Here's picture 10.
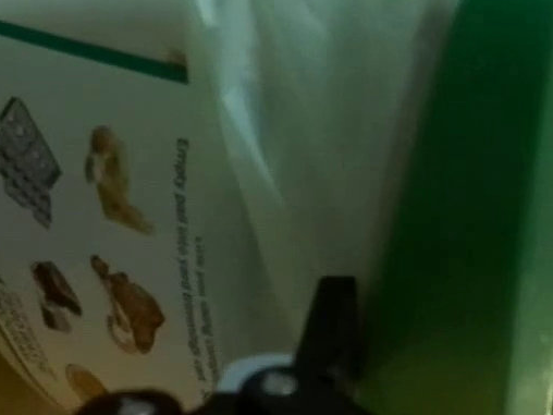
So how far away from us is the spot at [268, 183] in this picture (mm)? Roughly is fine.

162

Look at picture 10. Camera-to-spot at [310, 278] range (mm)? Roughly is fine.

165

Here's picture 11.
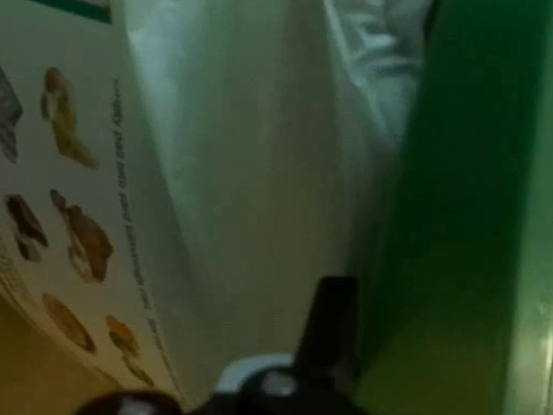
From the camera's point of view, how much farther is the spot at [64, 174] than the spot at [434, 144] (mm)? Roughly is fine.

88

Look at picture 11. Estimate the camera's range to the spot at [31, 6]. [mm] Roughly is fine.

225

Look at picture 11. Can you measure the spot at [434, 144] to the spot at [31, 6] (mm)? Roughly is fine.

129

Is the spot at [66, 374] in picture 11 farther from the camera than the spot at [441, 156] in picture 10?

yes

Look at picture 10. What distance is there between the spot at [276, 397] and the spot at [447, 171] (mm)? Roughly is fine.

51

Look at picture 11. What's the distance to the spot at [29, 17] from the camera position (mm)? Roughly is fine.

226

